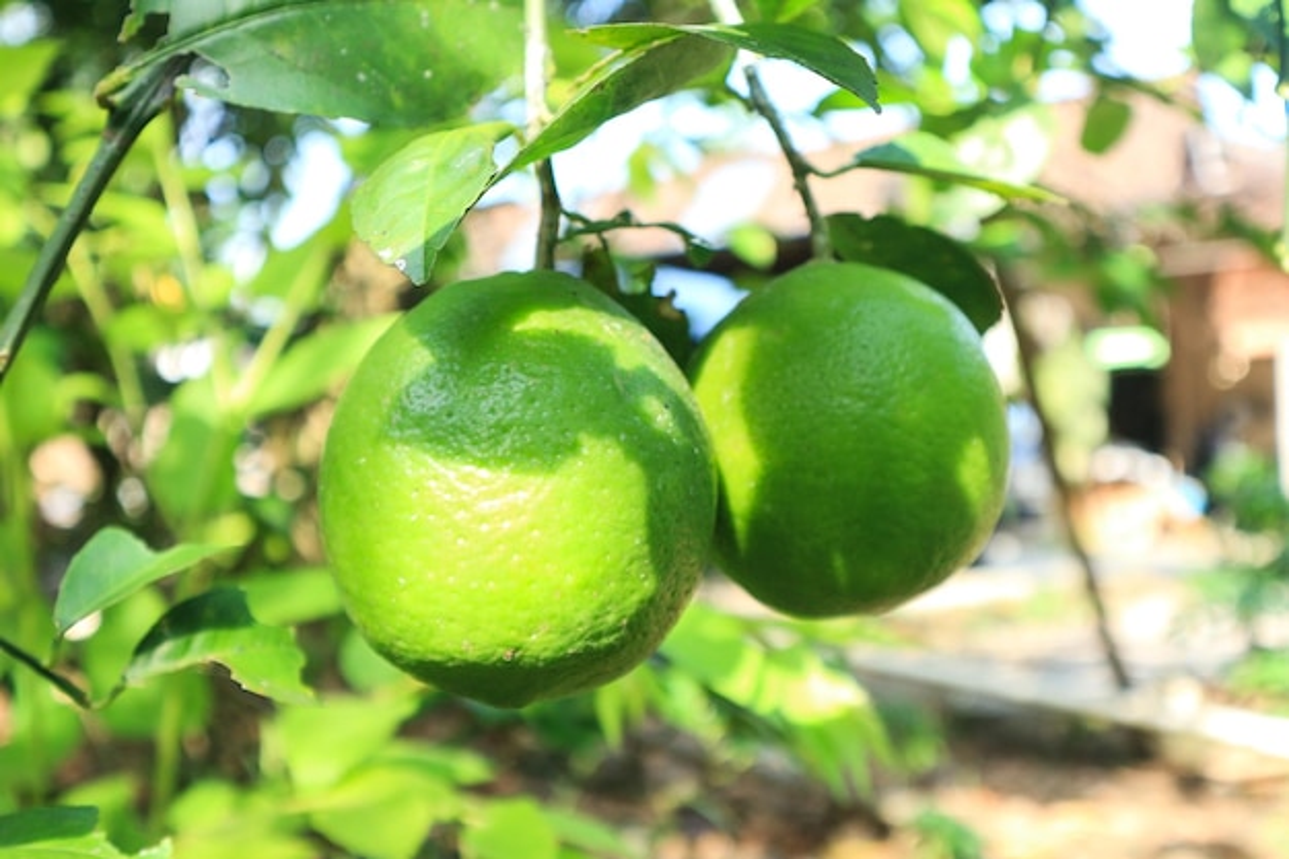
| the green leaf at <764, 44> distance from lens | 10.6 inches. |
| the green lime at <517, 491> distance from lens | 11.6 inches. |
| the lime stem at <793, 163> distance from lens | 13.5 inches. |
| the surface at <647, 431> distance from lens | 11.8 inches. |
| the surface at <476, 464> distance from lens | 11.6 inches. |
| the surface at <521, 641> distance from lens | 11.6 inches. |
